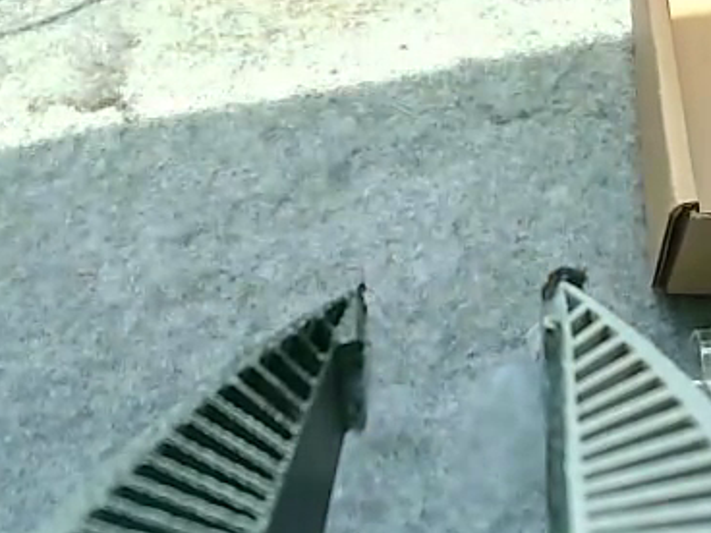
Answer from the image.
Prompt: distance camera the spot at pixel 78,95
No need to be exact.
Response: 30 cm

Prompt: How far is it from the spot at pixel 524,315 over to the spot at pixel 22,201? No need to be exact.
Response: 16 cm

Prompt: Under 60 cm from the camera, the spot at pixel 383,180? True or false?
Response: True

